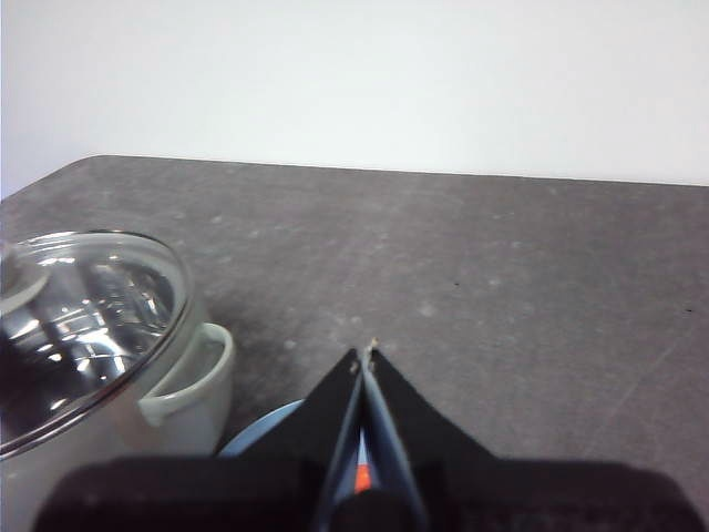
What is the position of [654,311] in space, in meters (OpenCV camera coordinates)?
(0.282, 0.046, 0.487)

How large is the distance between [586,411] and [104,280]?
0.42 m

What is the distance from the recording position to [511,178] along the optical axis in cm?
75.6

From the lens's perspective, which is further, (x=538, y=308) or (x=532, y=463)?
(x=538, y=308)

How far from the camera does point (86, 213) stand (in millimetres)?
781

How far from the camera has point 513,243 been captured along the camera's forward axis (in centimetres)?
60.8

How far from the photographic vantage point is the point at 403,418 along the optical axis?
0.09m

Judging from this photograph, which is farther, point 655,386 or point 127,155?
point 127,155

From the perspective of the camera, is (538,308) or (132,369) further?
(538,308)

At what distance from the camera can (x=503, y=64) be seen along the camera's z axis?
0.68 metres

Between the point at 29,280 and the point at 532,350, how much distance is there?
0.40m

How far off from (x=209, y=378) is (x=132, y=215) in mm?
545

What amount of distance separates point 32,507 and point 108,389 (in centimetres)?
7.3

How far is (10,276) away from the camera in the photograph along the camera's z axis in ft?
1.00

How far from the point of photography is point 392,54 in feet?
2.37

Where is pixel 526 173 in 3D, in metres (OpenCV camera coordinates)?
(0.247, -0.138, 0.759)

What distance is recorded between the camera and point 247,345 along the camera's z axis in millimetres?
499

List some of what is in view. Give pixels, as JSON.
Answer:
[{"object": "plate", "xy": [260, 433]}]
